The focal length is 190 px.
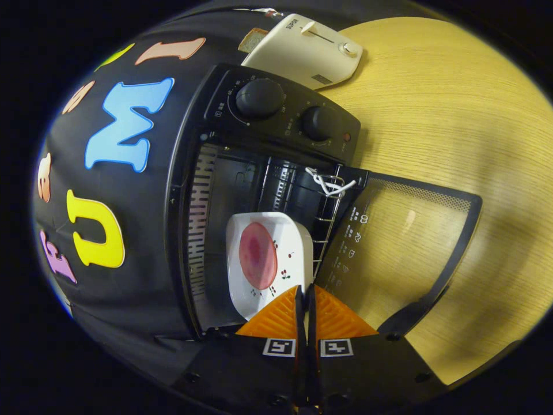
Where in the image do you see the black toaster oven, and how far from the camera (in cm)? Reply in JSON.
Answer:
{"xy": [282, 124], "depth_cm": 14.5}

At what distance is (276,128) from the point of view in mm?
144

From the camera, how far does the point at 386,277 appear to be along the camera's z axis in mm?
154

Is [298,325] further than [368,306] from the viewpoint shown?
No

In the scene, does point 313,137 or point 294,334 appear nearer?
point 294,334

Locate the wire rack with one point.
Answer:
[328,222]

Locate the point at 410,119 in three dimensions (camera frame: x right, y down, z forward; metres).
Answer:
(0.146, -0.120, 0.147)

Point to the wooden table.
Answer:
[466,115]

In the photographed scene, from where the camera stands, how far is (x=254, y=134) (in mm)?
138

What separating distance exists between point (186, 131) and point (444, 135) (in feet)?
0.760

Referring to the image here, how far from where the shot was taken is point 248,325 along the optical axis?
83 mm

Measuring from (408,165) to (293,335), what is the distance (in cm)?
19.7

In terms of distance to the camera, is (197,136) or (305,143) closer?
(197,136)

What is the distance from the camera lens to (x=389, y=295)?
144 mm

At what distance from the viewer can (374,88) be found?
0.188 meters

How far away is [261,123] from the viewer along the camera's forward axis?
0.447ft

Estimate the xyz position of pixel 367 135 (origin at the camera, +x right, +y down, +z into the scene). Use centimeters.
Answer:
(11.2, -10.7, 20.0)

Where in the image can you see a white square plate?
(294, 245)

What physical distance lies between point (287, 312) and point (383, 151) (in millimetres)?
207

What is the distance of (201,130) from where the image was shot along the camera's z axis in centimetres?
11.7

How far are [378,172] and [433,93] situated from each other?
0.481 ft
